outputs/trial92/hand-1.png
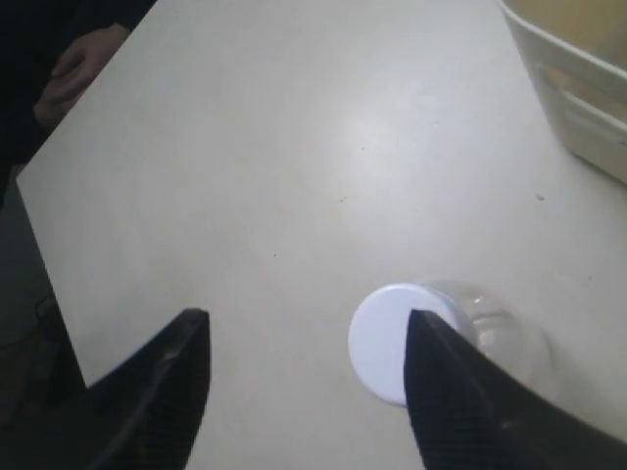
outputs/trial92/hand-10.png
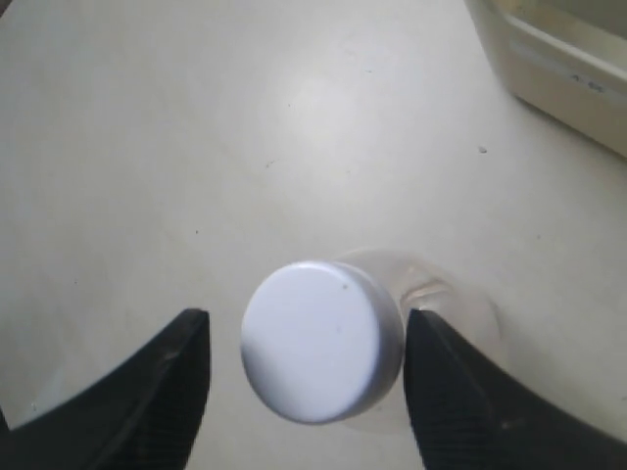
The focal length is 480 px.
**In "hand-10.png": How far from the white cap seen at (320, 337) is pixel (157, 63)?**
33.9 centimeters

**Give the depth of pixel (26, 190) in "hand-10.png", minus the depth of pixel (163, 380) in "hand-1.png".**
34.5 centimeters

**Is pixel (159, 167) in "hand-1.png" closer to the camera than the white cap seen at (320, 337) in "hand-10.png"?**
No

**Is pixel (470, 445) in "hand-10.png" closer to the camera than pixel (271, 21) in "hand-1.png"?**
Yes

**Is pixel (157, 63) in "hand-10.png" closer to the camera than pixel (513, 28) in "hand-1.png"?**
No

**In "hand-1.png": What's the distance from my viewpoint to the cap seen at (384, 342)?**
15.5 centimeters

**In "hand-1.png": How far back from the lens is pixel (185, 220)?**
45.0 centimeters

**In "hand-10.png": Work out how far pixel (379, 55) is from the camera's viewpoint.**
29.8 centimeters

